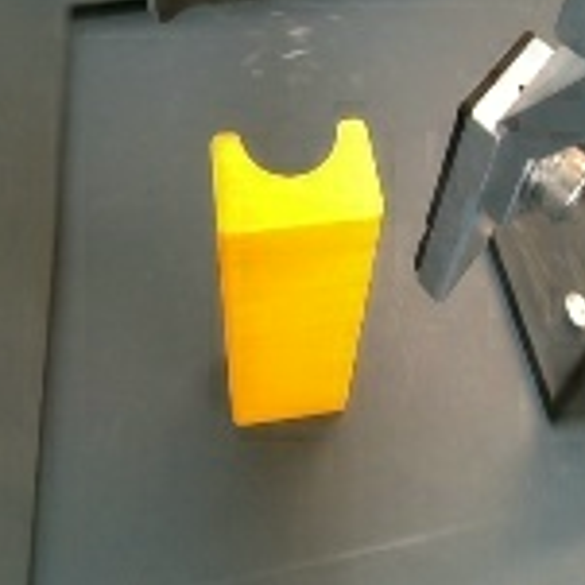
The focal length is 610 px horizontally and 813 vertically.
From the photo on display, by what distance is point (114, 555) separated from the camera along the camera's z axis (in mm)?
230

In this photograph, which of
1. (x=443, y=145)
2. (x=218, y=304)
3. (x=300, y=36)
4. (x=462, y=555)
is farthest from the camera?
(x=300, y=36)

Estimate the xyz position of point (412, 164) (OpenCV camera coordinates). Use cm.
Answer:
(6.2, -5.0, 31.4)

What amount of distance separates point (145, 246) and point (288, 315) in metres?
0.11

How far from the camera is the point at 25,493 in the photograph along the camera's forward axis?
225 mm

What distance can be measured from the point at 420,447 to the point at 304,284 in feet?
0.30

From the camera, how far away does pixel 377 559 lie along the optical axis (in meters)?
0.23

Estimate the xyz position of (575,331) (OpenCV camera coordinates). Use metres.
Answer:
(0.122, 0.012, 0.270)

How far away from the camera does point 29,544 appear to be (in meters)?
0.22

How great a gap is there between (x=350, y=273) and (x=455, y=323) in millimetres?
104

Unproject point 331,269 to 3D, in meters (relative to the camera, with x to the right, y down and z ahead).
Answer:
(0.012, -0.006, 0.187)

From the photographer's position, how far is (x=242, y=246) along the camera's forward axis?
0.17m

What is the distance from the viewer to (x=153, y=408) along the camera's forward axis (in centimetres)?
25.4

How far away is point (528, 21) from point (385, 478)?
0.24 meters

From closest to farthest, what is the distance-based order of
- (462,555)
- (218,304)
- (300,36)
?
(462,555) → (218,304) → (300,36)

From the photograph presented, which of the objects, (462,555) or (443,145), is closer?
(462,555)

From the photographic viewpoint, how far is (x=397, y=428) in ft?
0.84

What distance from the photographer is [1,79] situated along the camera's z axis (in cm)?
28.1

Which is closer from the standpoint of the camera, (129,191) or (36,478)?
(36,478)

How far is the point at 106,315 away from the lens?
0.887 ft

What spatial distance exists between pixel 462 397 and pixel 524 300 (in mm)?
46

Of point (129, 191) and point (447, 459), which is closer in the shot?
point (447, 459)

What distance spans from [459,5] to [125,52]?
0.20 m
